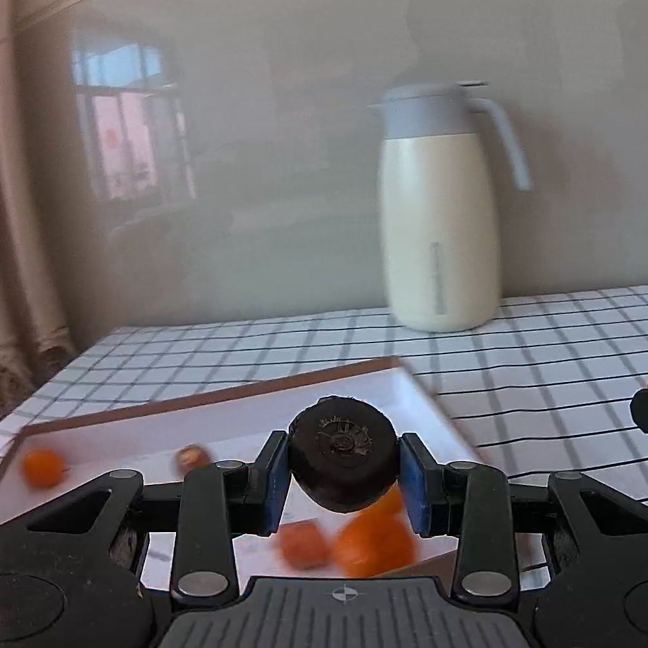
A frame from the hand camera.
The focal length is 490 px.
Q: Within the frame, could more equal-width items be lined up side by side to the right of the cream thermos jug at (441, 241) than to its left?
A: no
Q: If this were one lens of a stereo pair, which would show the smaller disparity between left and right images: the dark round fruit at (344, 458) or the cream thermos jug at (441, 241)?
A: the cream thermos jug
